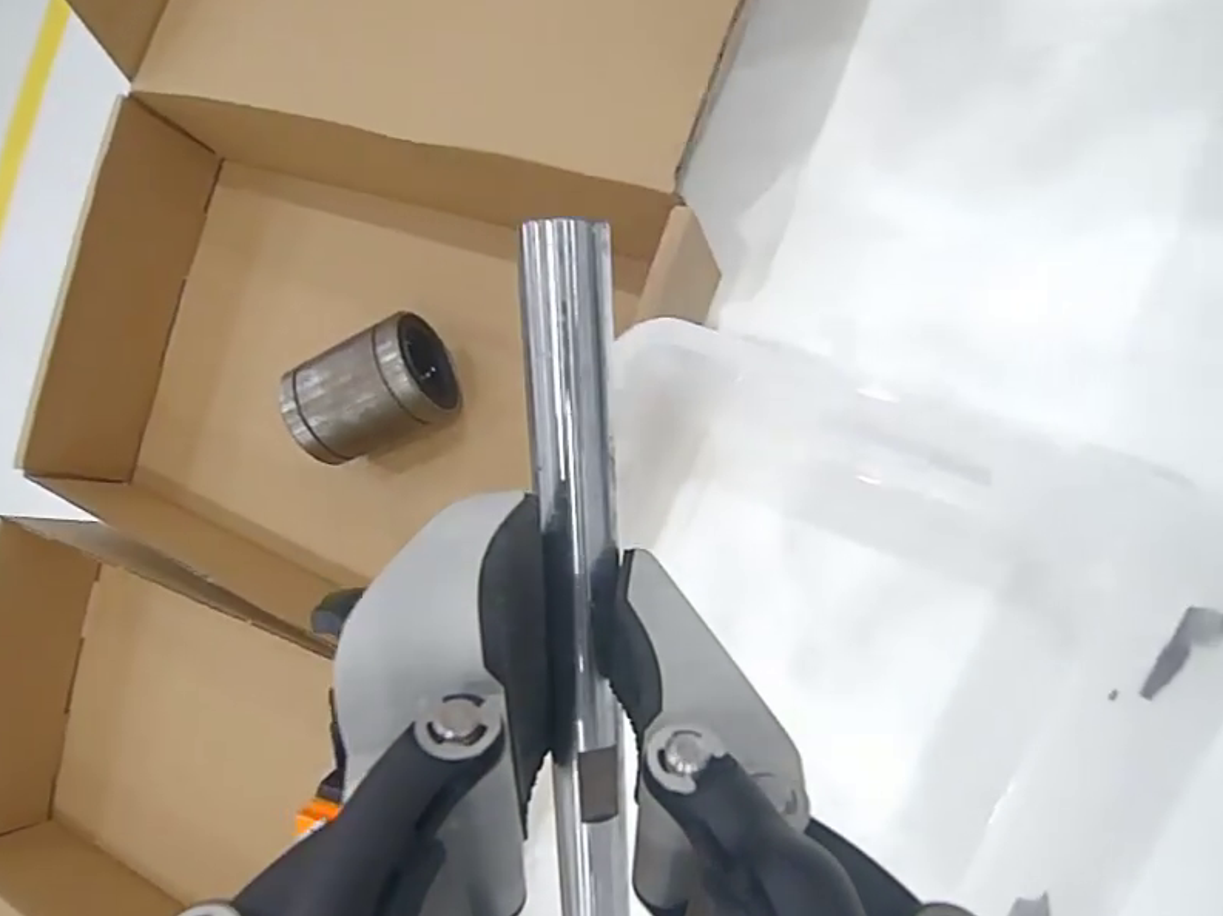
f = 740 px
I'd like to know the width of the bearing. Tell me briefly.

Just about 2.1 inches.

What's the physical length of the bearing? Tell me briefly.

3.3 inches end to end.

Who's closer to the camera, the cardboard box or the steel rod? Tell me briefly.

The steel rod, I think.

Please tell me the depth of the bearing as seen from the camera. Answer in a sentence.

The camera is 12.9 inches from the bearing.

